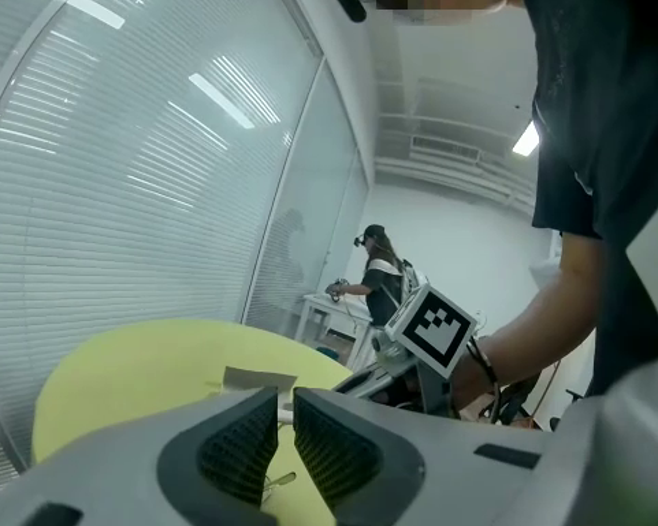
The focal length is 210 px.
The z-distance from the camera to the surface at 227,372 is 0.356 m.
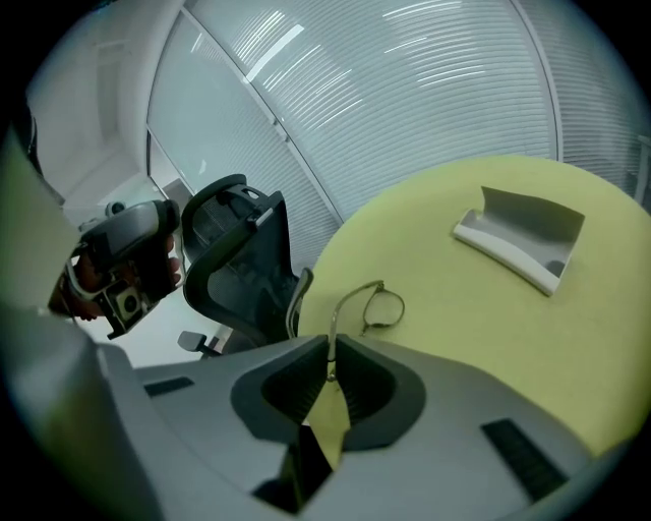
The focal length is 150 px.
The z-distance from the camera to the surface at 452,288 is 0.154 m.
